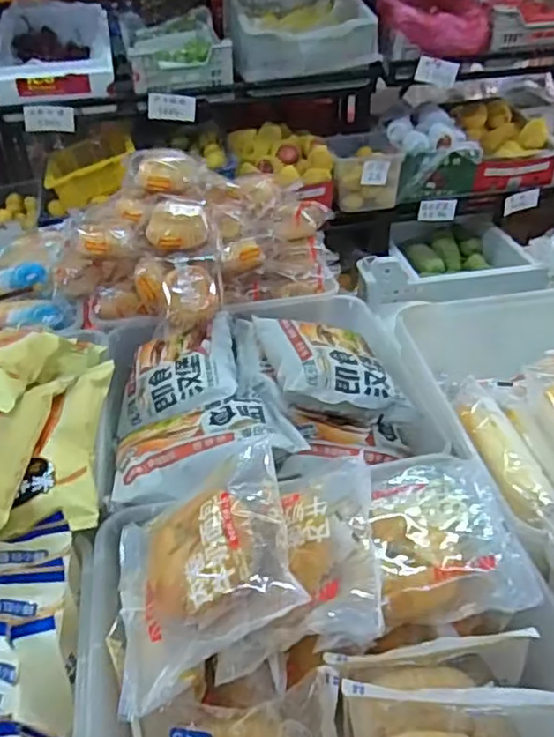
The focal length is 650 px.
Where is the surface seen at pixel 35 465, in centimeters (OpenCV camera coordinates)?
(-18.2, 7.3, 48.4)

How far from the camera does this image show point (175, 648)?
15.67 inches

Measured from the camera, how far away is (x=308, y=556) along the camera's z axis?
413 millimetres

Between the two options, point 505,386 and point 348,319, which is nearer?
point 505,386

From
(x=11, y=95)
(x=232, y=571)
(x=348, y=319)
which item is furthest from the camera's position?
(x=11, y=95)

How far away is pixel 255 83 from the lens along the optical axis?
57.35 inches

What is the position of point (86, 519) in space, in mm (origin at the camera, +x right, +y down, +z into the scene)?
(-137, 109, 463)

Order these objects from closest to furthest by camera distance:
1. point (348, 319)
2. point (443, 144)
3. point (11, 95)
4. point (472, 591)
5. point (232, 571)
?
point (232, 571) < point (472, 591) < point (348, 319) < point (11, 95) < point (443, 144)

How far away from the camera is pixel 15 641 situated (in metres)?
0.383

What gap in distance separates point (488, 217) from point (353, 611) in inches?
67.90

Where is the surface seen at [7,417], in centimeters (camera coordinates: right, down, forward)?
(-20.0, 3.6, 47.7)

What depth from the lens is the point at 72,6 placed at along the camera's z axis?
144.4 cm

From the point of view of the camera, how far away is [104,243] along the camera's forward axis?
0.651 m

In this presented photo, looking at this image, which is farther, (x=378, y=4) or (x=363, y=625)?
(x=378, y=4)

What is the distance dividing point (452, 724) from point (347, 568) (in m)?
0.113

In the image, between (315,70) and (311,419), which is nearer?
(311,419)

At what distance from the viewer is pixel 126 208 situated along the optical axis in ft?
2.277

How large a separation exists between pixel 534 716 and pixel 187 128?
62.65 inches

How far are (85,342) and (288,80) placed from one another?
1.012m

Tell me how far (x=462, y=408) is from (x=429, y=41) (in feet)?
3.760

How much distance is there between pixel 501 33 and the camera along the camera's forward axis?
1407 millimetres

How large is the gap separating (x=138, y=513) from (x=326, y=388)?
0.189m

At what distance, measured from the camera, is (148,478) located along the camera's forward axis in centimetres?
50.4
